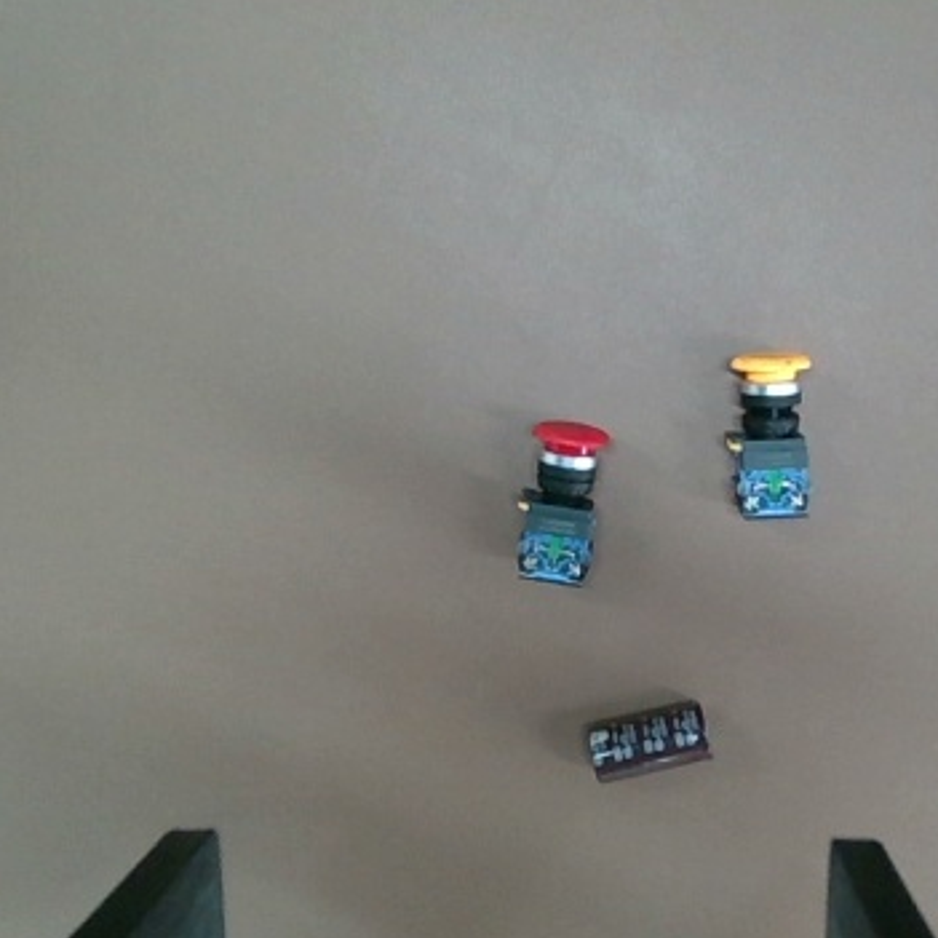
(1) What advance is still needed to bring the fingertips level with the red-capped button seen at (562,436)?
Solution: around 35.4 cm
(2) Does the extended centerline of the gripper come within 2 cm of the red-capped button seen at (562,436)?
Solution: nope
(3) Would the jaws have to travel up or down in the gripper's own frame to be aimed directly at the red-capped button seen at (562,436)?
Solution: up
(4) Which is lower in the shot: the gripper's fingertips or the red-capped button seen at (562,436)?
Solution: the gripper's fingertips
